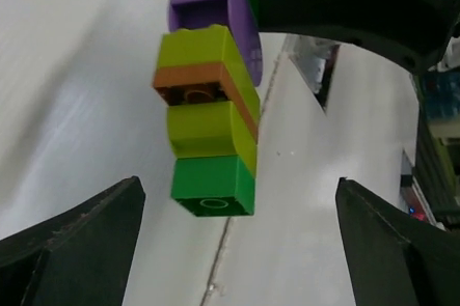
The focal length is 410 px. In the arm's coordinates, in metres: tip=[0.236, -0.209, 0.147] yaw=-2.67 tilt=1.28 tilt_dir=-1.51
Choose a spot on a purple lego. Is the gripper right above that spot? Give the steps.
Purple lego: at (221, 3)
Where the gripper would land: (39, 201)
Offset right in the image ≈ 0.014 m
Offset up in the image ≈ 0.087 m
Image right, in the arm's axes = (cos(yaw), sin(yaw)) = (cos(-2.67), sin(-2.67)) = (-0.891, -0.454)
Image up, in the arm's axes = (-sin(yaw), cos(yaw)) = (0.454, -0.891)
Move = offset right * image right + offset up * image up = 0.014 * (-0.891, -0.454) + 0.087 * (0.454, -0.891) = (0.027, -0.084) m
Goal = tip + move = (0.236, -0.209) + (0.027, -0.084) = (0.263, -0.293) m
Length of the move = sqrt(0.027^2 + (-0.084)^2) = 0.088 m
Lined up (within 0.02 m)? 0.088 >= 0.02, so no
